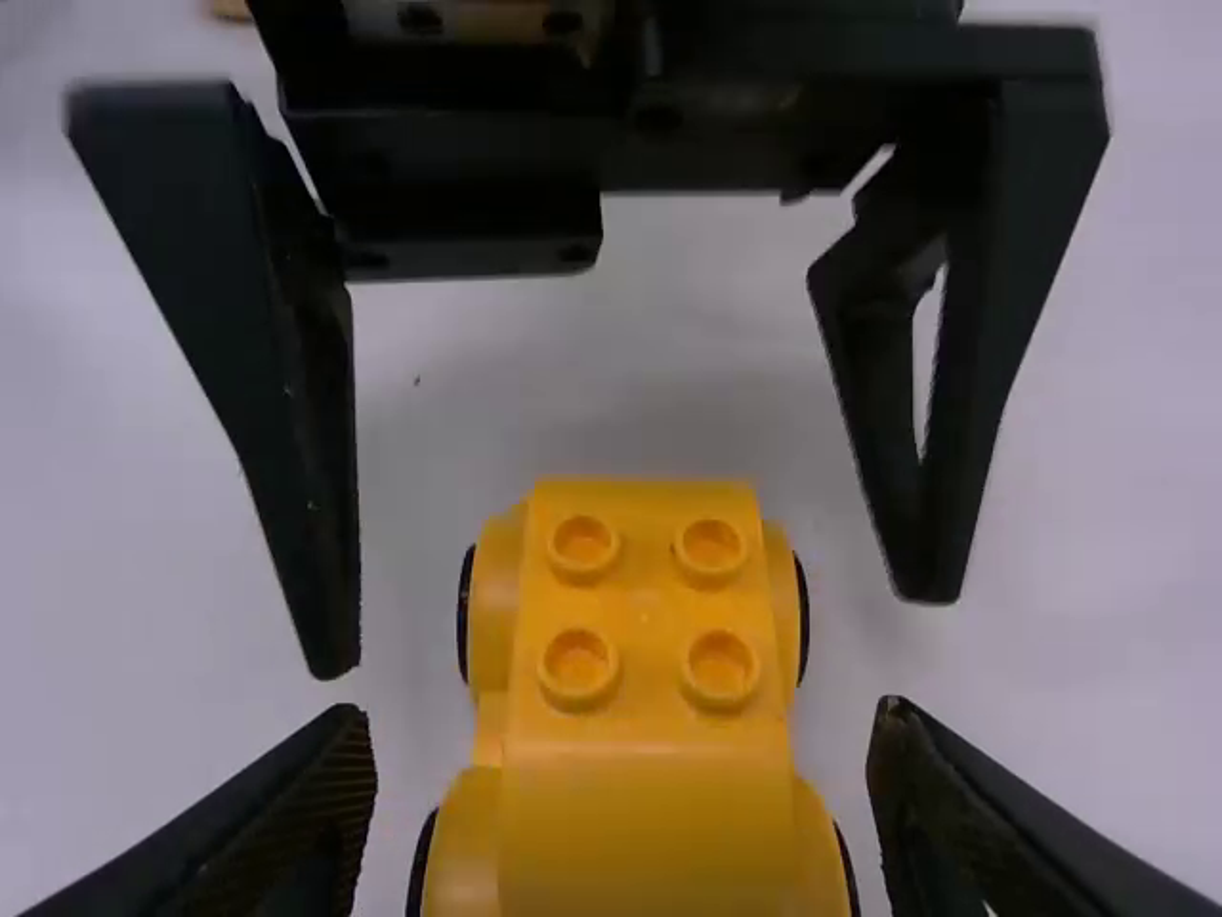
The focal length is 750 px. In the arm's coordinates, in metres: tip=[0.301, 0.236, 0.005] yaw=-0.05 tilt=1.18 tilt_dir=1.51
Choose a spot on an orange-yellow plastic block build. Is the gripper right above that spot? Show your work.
Orange-yellow plastic block build: at (634, 788)
Going straight down, the gripper lands at: (618, 742)
Offset right in the picture ≈ 0.002 m
Offset up in the picture ≈ -0.012 m
Picture right, in the arm's axes = (cos(yaw), sin(yaw)) = (cos(-0.05), sin(-0.05)) = (0.999, -0.050)
Picture up, in the arm's axes = (-sin(yaw), cos(yaw)) = (0.050, 0.999)
Move = offset right * picture right + offset up * picture up = 0.002 * (0.999, -0.050) + (-0.012) * (0.050, 0.999) = (0.001, -0.012) m
New position = tip + move = (0.301, 0.236) + (0.001, -0.012) = (0.302, 0.224) m
Length of the move = sqrt(0.001^2 + (-0.012)^2) = 0.012 m
Lined up (within 0.02 m)? 0.012 < 0.02, so yes
